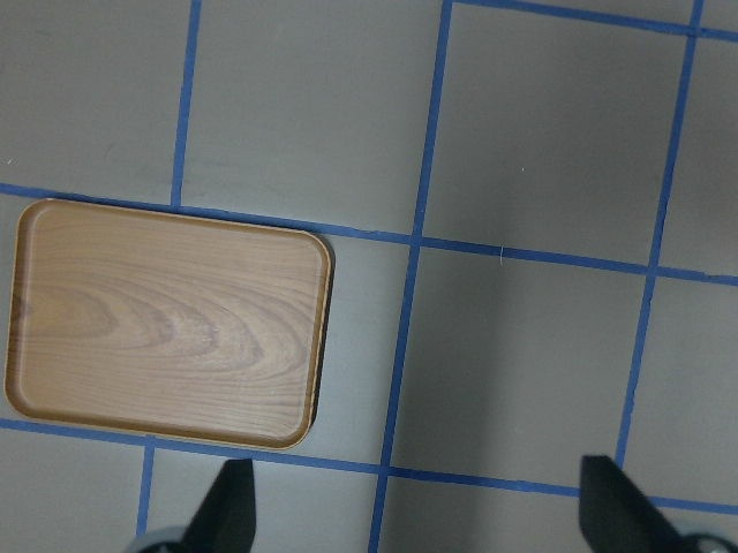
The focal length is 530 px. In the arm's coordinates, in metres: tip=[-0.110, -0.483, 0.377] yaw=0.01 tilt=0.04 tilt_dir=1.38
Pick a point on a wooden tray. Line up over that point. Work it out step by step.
Wooden tray: pixel (159, 323)
Where the gripper would land: (381, 311)
Error right in the image ≈ -0.224 m
Error up in the image ≈ -0.009 m
Image right, in the arm's axes = (cos(yaw), sin(yaw)) = (cos(0.01), sin(0.01)) = (1.000, 0.010)
Image up, in the arm's axes = (-sin(yaw), cos(yaw)) = (-0.010, 1.000)
Move = error right × image right + error up × image up = -0.224 × (1.000, 0.010) + (-0.009) × (-0.010, 1.000) = (-0.224, -0.011) m
Target = tip + move = (-0.110, -0.483) + (-0.224, -0.011) = (-0.334, -0.494) m
Length of the move = √((-0.224)² + (-0.011)²) = 0.224 m
Already lined up (within 0.02 m)? 0.224 ≥ 0.02, so no
